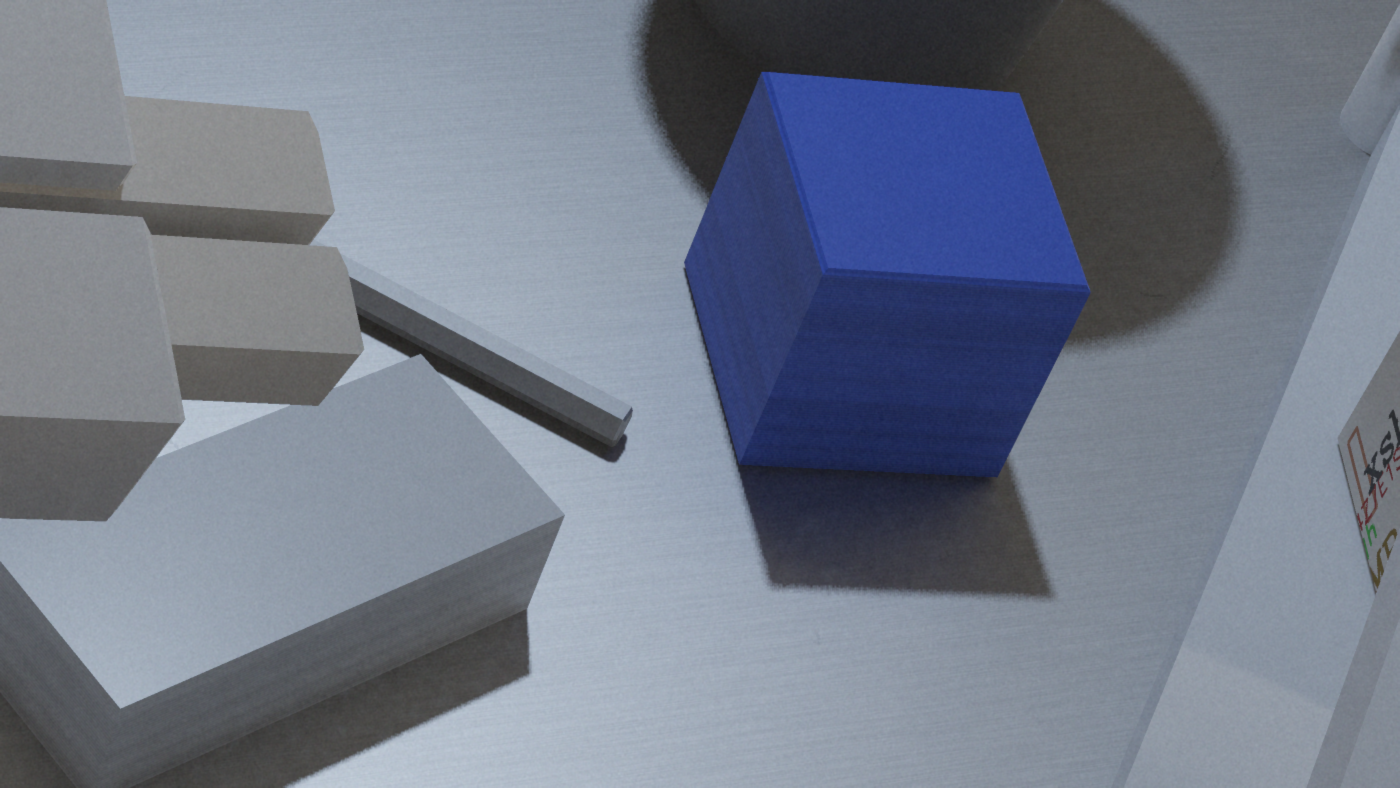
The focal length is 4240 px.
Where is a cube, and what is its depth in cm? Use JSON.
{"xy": [882, 276], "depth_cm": 61.0}
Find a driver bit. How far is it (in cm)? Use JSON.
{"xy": [487, 355], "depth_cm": 62.8}
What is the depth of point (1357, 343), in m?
0.67
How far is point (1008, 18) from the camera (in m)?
0.69
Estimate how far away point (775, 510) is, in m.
0.63
